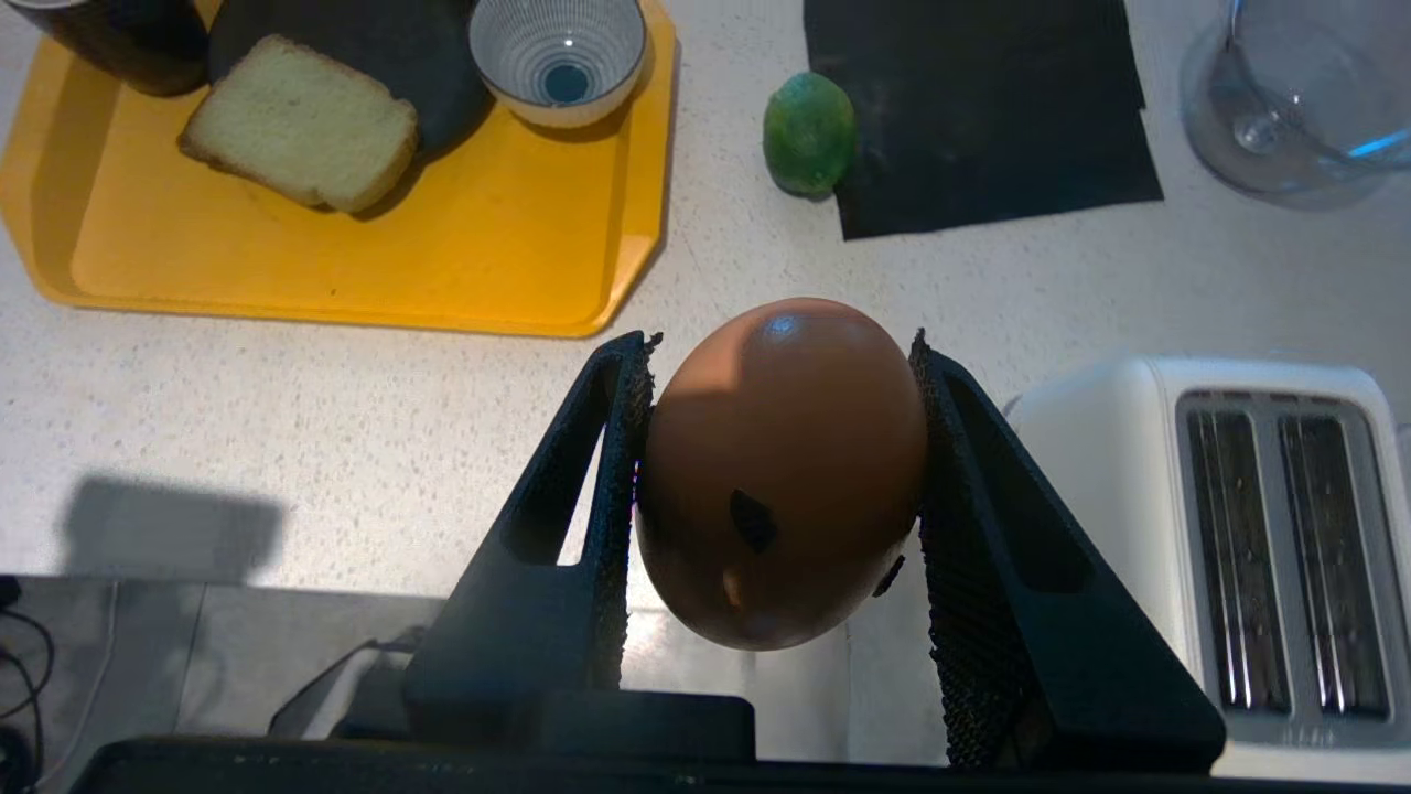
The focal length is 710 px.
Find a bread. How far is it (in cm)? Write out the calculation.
Position in the image: (301, 125)
Endpoints: (214, 87), (405, 169)
Size in the image = √((405 − 214)² + (169 − 87)²) = 208 px
Real size ≈ 13.6 cm
Distance from the camera = focal length × real size / size in the image = 710 × 13.6 / 208 = 46.4 cm
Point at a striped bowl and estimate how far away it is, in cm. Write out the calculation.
Position in the image: (556, 47)
Endpoints: (476, 63), (642, 63)
Size in the image = 642 − 476 = 166 px
Real size ≈ 10.5 cm
Distance from the camera = focal length × real size / size in the image = 710 × 10.5 / 166 = 44.9 cm
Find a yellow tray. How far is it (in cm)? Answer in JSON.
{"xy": [512, 246], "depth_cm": 47.8}
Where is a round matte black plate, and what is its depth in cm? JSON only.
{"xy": [399, 40], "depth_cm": 50.1}
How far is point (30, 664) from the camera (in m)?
1.136
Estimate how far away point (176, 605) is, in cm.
116.7
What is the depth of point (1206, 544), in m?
0.290
